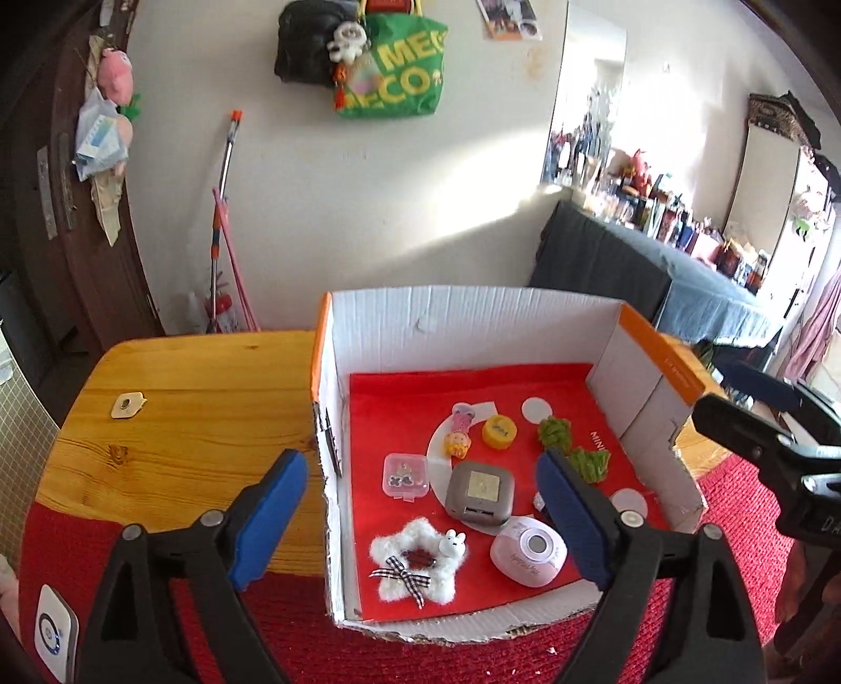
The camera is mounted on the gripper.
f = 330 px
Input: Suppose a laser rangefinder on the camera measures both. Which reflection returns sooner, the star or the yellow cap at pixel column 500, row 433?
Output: The star
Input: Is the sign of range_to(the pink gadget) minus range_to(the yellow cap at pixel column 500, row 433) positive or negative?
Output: Negative
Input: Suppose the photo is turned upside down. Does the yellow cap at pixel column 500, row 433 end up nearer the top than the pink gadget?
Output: No
